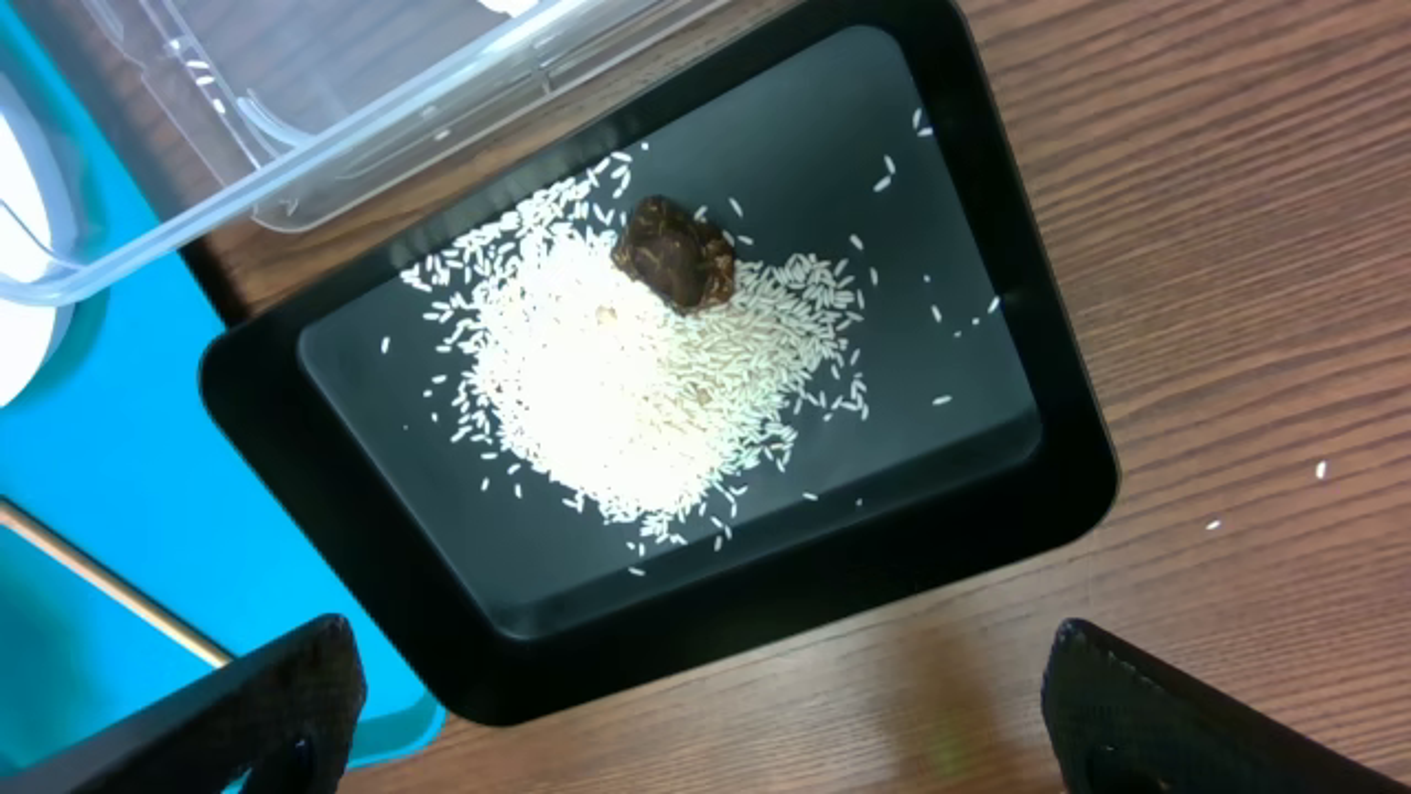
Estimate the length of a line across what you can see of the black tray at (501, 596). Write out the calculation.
True span ≈ 19.5 cm
Opposite edges: (561, 142), (735, 649)
Span in the image = √((735 - 561)² + (649 - 142)²) = 536 px
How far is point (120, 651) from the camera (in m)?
0.354
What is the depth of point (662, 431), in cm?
27.7
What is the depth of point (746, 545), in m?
0.296
